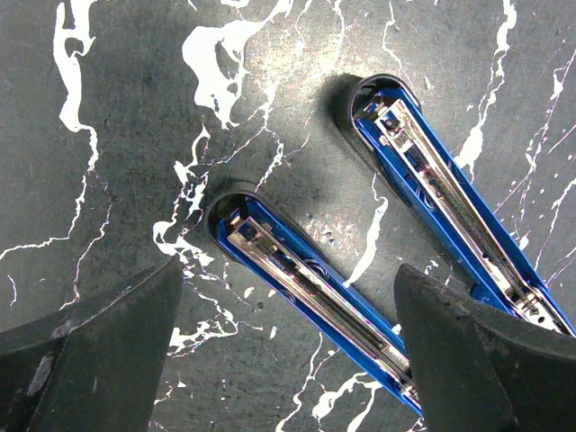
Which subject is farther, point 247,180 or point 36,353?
point 247,180

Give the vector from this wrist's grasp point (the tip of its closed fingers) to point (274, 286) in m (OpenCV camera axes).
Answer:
(-0.004, 0.011, 0.019)

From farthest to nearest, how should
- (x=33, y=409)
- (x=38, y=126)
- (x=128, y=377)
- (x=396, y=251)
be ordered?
(x=396, y=251), (x=38, y=126), (x=128, y=377), (x=33, y=409)

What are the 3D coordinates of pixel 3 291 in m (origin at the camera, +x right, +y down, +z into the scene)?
(-0.127, 0.034, 0.172)

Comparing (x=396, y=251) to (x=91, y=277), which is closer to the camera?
(x=91, y=277)

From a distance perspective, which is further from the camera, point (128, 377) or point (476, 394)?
point (128, 377)

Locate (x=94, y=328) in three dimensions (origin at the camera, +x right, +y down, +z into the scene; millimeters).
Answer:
(-42, 25, 85)

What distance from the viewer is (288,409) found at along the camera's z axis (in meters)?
0.23

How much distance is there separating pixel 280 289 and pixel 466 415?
9.5cm

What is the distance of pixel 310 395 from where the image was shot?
22.5 centimetres

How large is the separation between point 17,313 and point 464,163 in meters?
0.22

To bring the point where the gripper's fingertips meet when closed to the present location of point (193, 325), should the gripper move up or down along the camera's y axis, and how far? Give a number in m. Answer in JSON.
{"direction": "down", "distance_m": 0.036}

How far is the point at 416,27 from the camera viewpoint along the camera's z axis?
16.6cm

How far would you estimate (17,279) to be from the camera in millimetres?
172

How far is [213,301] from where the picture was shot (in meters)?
0.19

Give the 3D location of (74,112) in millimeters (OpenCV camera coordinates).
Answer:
(-84, -41, 153)

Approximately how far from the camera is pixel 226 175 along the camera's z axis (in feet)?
0.57

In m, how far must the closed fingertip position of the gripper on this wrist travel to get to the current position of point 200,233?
0.05

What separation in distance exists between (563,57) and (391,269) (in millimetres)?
131

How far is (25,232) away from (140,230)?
0.155ft

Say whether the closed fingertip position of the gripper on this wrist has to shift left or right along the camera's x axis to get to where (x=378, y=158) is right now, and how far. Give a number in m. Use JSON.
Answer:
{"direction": "right", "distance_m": 0.039}

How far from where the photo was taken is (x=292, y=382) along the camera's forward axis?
21.9 centimetres

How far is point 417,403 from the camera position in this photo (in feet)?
0.67

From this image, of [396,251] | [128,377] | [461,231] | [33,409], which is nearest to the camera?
[33,409]

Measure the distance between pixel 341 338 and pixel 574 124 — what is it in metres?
0.16

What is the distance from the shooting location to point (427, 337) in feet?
0.36

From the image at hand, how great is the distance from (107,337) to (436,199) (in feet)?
0.45
